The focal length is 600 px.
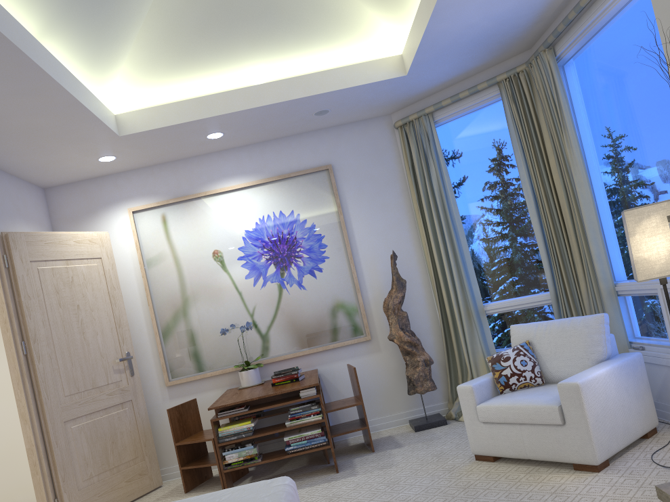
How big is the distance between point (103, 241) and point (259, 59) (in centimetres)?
183

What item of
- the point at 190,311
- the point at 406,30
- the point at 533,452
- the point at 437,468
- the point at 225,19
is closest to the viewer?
the point at 533,452

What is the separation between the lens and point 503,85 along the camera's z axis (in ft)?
14.2

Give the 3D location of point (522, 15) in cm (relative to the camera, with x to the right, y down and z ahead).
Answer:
(111, -139, 364)

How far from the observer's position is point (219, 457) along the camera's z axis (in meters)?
3.82

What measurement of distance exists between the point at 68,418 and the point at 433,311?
111 inches

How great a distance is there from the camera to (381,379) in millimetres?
4807

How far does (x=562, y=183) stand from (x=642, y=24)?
3.83ft

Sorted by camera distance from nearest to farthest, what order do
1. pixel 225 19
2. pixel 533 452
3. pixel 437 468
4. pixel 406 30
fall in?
pixel 533 452, pixel 437 468, pixel 225 19, pixel 406 30

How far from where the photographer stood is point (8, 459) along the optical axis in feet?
15.2

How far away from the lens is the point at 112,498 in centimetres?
411

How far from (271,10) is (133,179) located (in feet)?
6.07

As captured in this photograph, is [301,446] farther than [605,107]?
Yes

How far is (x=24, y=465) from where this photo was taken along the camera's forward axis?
4635mm

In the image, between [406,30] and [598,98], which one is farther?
[406,30]

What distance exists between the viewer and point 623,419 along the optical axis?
10.0ft

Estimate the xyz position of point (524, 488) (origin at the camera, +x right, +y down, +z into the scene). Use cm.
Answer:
(93, 116, 287)

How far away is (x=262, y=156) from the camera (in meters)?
4.94

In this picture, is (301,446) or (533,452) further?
(301,446)

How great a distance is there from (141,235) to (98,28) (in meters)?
1.80

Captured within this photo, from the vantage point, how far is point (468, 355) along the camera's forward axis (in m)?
4.61

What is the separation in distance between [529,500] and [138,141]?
3.36 m

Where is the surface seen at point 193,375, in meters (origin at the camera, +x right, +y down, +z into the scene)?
(-1.13, 0.99, 4.74)
